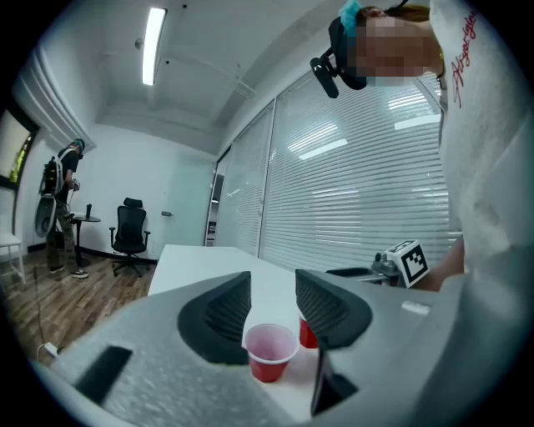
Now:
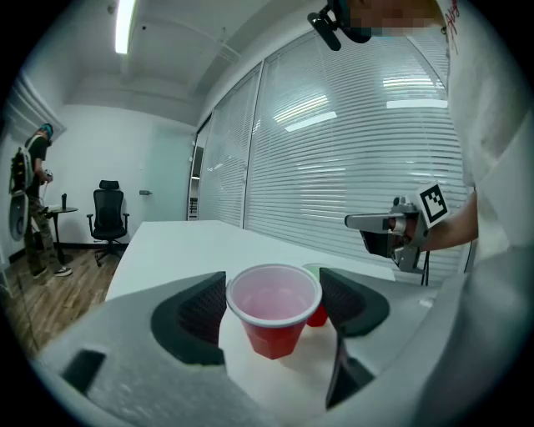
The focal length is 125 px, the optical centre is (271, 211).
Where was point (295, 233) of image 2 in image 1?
[311, 257]
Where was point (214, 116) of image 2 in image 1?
[234, 147]
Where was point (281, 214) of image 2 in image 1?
[298, 239]
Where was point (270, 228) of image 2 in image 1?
[288, 252]
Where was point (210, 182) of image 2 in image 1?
[229, 206]
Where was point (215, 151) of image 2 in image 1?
[234, 178]
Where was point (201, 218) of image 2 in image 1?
[219, 241]
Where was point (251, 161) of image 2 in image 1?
[268, 187]
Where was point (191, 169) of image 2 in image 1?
[211, 195]
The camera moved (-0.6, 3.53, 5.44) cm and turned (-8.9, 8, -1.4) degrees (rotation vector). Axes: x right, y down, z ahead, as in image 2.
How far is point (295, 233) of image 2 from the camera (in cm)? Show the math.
Match in image 1: (311, 257)
Lens distortion: small
Corrected for the turn = (311, 257) rotated by (8.9, -8, 1.4) degrees = (290, 236)
Parallax in x = 290 - 295 = -5 px, too small to triangulate
Depth by eye ≈ 59.4 cm
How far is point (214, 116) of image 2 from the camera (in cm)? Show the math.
Match in image 1: (234, 147)
Lens distortion: too large to triangulate
Depth by eye ≈ 148.1 cm
